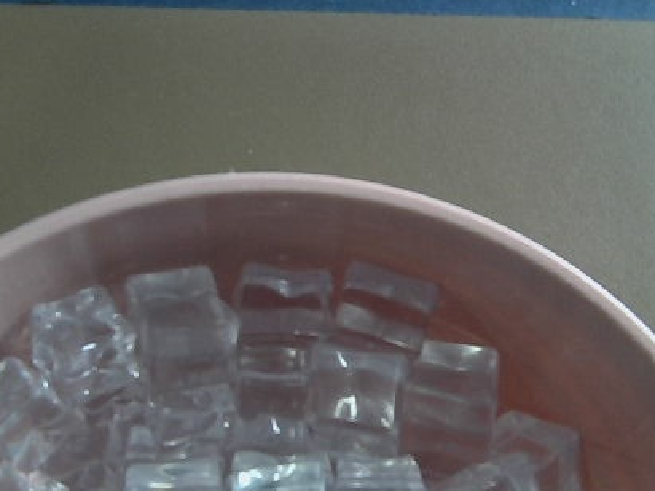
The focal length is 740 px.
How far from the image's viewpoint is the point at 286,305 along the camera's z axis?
0.180 metres

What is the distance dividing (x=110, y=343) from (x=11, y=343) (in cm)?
2.2

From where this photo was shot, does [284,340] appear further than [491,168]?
No

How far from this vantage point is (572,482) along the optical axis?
18.8cm

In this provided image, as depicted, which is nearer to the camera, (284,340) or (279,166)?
(284,340)

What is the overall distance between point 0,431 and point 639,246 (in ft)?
0.642

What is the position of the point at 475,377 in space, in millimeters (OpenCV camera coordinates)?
(37, 33, 185)

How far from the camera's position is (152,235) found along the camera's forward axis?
14.9cm

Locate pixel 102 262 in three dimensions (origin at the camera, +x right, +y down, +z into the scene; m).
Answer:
(-0.048, 0.004, 0.157)

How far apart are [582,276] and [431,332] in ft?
0.177

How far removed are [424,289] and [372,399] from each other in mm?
30

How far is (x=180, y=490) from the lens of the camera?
0.173 meters

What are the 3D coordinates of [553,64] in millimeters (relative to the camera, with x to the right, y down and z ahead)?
(72, -57, 239)

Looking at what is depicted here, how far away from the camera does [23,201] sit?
225 millimetres

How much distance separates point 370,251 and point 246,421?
0.051m

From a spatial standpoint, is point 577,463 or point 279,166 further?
point 279,166

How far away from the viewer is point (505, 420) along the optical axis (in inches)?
7.36

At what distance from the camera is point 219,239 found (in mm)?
162

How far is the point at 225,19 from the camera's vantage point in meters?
0.232

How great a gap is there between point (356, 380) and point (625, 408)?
61 mm

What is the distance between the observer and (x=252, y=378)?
0.576 ft
